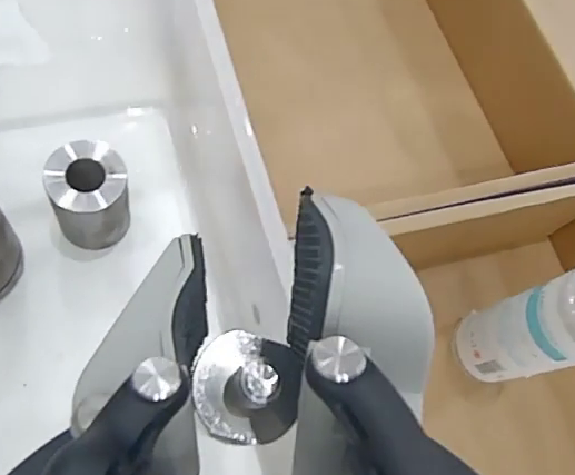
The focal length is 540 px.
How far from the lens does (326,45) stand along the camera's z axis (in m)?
0.37

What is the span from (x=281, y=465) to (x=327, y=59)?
0.26 m

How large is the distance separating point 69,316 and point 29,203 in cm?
6.8

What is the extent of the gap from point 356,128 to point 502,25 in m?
0.12

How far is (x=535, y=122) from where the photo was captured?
34.1 cm

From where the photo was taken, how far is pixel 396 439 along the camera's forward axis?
7.8 cm

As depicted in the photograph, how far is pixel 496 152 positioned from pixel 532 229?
0.231ft

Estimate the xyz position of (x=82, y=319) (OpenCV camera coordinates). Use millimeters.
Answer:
(-108, 43, 268)

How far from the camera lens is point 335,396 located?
0.09 metres

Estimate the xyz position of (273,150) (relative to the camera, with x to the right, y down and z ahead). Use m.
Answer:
(-0.013, -0.053, 0.330)

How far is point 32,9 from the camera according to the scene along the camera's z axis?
0.23 meters

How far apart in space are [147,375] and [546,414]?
11.33 inches

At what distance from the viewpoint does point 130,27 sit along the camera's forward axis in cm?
26.3

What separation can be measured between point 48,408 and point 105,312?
0.05m

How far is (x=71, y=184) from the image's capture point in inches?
9.90

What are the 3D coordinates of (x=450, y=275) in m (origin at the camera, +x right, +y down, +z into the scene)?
(0.095, 0.023, 0.325)

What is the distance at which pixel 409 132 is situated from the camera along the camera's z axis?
35.8cm

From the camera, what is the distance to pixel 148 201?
29.9cm
